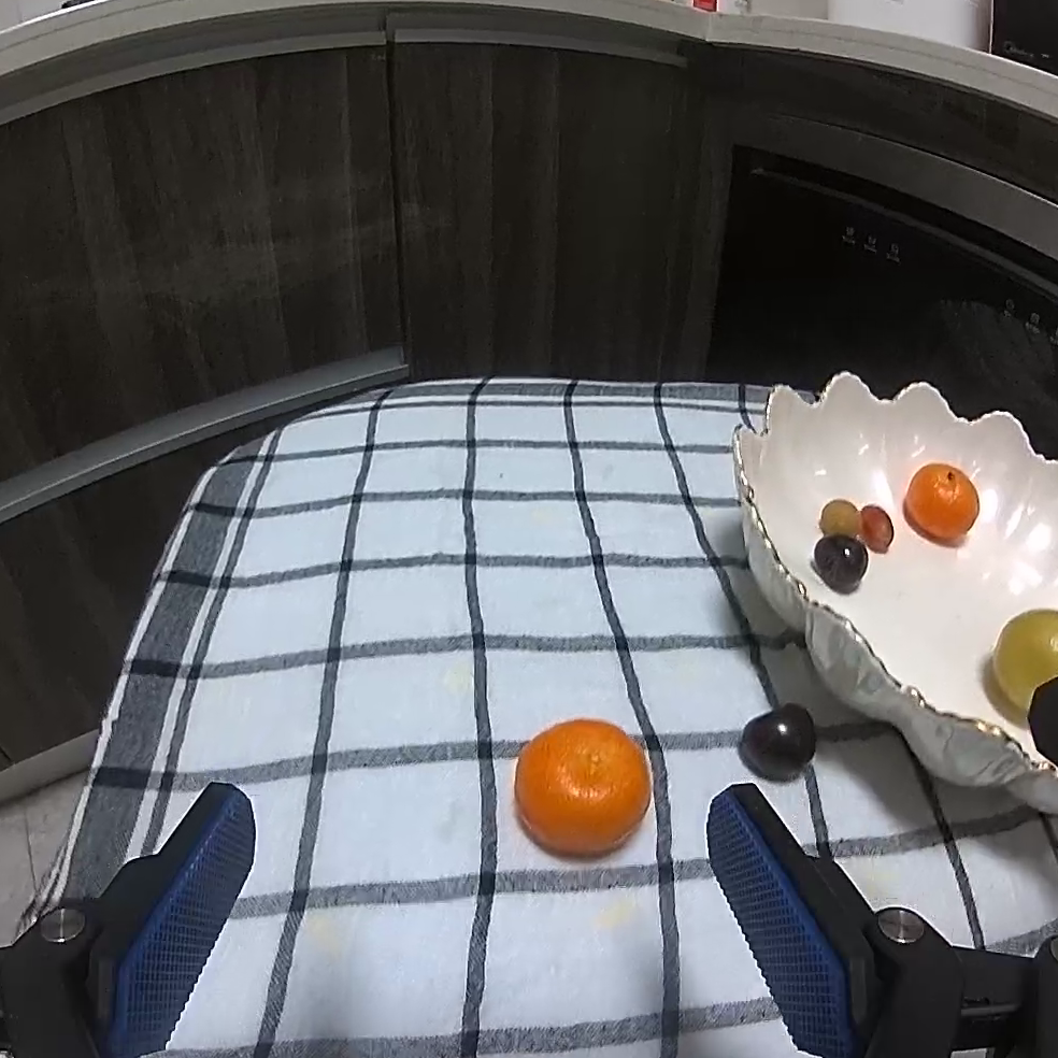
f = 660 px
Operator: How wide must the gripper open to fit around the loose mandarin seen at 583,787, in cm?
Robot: 4.4
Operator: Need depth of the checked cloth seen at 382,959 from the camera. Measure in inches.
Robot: 7.2
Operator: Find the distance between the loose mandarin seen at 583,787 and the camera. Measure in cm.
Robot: 19.4
